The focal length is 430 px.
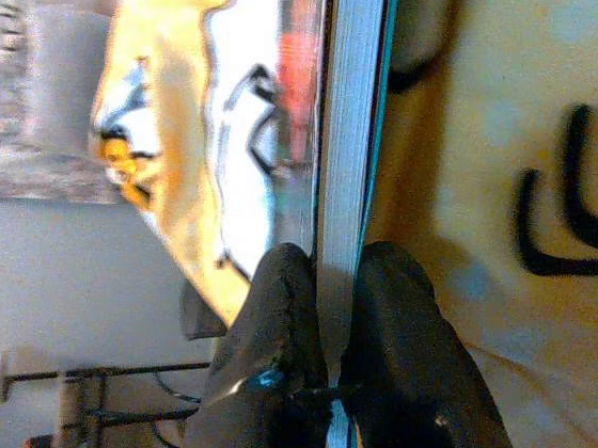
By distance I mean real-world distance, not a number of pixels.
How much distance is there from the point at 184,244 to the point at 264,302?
27.5 centimetres

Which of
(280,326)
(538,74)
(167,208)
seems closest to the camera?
(280,326)

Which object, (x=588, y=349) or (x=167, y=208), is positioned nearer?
(x=588, y=349)

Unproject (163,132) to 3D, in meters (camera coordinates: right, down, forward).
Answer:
(-0.094, -0.063, 0.299)

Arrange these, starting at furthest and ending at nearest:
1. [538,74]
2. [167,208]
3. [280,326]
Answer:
[167,208] > [538,74] > [280,326]

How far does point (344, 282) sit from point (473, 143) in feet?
0.15

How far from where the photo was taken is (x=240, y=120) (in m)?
0.23

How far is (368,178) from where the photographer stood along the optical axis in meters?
0.08

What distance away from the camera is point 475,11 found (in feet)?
0.30

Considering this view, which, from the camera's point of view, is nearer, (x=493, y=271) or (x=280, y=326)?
(x=280, y=326)

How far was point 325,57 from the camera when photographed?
0.07 metres

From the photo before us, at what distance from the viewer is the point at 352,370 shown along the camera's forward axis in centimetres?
7.4

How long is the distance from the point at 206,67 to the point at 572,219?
236 millimetres

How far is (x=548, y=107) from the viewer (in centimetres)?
8.6

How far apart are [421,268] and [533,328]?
0.03 m

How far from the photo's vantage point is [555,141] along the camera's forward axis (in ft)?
0.28

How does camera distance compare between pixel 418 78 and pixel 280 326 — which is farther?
pixel 418 78

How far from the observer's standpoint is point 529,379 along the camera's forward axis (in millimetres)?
95

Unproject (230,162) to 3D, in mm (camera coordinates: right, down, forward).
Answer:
(-40, -35, 249)

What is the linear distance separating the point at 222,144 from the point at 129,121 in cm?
15.3

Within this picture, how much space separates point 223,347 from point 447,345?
35 mm

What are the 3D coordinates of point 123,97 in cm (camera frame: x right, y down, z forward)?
(-15.3, -11.0, 37.6)

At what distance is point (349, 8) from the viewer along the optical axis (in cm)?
7.0
